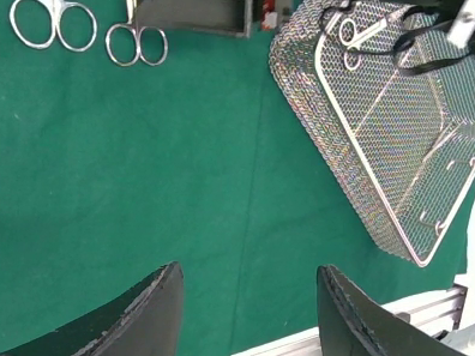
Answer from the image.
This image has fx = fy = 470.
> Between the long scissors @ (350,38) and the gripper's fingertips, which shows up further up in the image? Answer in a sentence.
In the image, the long scissors @ (350,38) appears further up.
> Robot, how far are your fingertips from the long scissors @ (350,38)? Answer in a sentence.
Distance is 42.1 cm.
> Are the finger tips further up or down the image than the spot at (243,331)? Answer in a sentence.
The finger tips are further up in the image.
